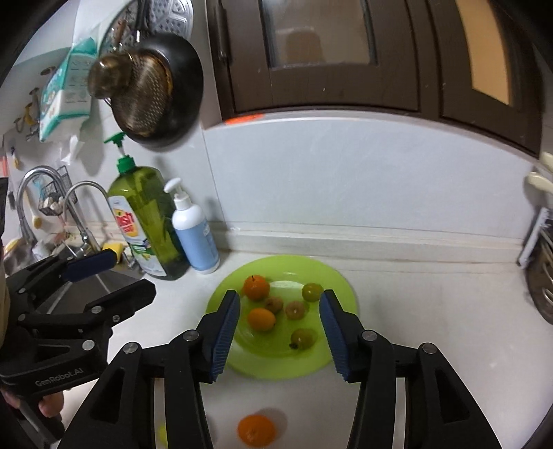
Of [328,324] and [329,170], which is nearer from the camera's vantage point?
[328,324]

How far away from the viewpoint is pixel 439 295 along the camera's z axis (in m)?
0.282

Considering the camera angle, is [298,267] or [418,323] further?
[298,267]

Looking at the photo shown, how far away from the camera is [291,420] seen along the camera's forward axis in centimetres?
17.9

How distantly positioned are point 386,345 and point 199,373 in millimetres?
73

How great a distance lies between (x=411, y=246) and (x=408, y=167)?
0.148 m

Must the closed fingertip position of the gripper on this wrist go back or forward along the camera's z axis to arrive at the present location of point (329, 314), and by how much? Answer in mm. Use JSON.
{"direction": "back", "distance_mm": 27}

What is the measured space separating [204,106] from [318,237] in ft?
1.024

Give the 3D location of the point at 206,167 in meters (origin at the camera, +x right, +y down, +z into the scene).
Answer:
(-0.132, -0.127, 0.358)

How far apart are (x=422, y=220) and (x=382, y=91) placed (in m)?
0.238

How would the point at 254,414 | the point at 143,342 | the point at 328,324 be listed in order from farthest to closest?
the point at 143,342 > the point at 254,414 > the point at 328,324

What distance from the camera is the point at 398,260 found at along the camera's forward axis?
0.364 m

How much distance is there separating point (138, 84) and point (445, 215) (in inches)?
22.94

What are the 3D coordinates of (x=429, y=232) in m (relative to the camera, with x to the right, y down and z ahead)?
(0.280, -0.010, 0.329)

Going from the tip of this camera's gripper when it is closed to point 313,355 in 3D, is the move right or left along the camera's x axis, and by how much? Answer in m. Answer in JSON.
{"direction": "right", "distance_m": 0.041}

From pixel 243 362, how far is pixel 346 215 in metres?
0.282

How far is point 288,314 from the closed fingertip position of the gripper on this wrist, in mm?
172

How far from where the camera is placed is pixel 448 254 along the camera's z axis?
0.326 metres

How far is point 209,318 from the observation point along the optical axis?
0.307 feet

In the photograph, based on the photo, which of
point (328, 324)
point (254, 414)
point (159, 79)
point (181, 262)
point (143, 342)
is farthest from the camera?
point (181, 262)

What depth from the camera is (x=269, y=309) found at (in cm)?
29.4

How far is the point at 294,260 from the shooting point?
0.374m

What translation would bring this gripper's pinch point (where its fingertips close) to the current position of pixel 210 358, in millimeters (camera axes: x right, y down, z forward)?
(-27, 10, -60)

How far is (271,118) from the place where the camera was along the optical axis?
0.972 feet

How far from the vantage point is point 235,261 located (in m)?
0.420

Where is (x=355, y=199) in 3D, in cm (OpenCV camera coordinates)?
(12.6, -6.3, 33.4)

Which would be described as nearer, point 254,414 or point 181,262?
point 254,414
